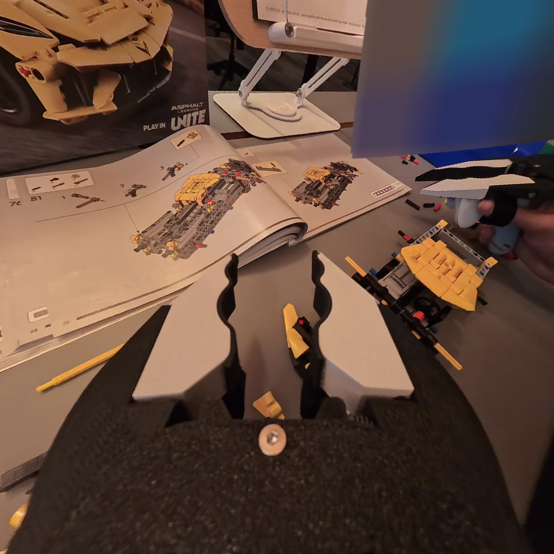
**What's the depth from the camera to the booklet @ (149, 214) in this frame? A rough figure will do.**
The picture puts the booklet @ (149, 214) at a depth of 238 millimetres.

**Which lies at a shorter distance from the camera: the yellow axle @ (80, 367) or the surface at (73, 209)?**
Depth-wise, of the yellow axle @ (80, 367) and the surface at (73, 209), the nearer is the yellow axle @ (80, 367).

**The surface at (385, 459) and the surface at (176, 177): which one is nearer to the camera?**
Comparing how far the surface at (385, 459) and the surface at (176, 177) are from the camera, the nearer is the surface at (385, 459).

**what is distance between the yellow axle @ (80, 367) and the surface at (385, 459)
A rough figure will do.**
distance from the yellow axle @ (80, 367) to the surface at (385, 459) is roughly 187 millimetres

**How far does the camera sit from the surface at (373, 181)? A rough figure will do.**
Seen from the camera, the surface at (373, 181) lies at a depth of 387 millimetres.

